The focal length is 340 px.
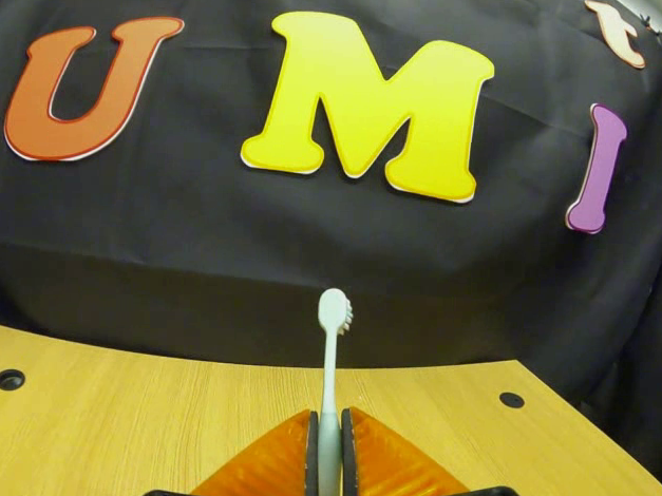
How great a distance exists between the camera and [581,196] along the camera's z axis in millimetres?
502

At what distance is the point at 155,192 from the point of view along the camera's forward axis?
1.300 feet

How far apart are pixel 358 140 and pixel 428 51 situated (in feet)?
0.698

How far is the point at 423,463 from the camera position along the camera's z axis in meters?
0.087

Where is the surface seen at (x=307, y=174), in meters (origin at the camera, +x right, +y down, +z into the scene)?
(-0.030, -0.110, 0.434)

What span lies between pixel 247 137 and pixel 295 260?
0.643 feet

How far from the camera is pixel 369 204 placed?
1.498ft

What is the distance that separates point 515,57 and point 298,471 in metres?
0.678

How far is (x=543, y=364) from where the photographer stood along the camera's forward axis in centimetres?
60.9

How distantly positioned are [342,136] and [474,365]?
532 millimetres

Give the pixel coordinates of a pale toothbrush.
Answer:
(332,354)

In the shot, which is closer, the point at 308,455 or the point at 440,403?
the point at 308,455

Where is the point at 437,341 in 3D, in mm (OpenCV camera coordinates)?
(185, 181, 542)

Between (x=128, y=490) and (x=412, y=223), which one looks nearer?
(x=128, y=490)

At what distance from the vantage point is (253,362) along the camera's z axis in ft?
1.578

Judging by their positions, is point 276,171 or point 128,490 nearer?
point 128,490

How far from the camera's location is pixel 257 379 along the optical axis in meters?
0.447

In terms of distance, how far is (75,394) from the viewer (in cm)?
30.1
